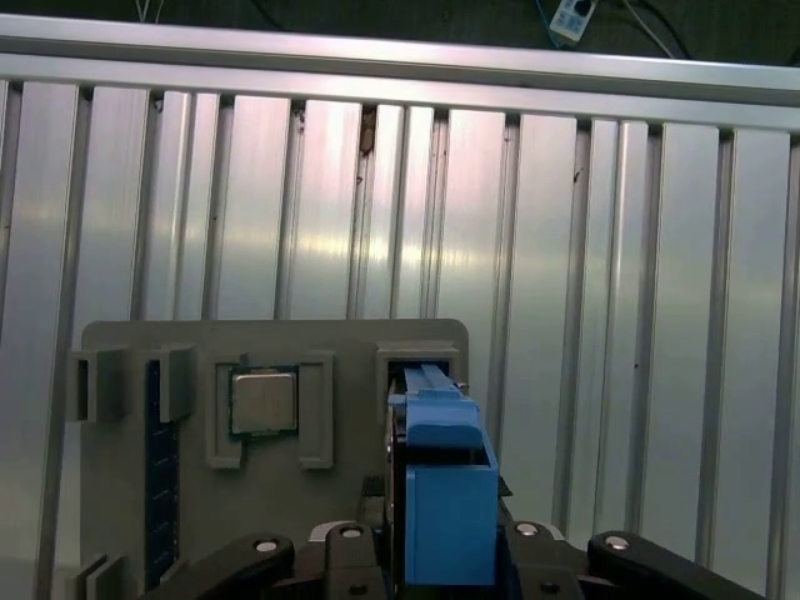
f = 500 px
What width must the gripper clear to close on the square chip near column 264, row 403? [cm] 3.3 centimeters
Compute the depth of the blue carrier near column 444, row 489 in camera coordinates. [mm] 113 millimeters
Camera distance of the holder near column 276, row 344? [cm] 25.8 centimeters
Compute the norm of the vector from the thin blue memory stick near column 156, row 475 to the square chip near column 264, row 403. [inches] 2.5 inches
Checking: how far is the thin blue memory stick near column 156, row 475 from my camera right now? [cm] 24.4 centimeters
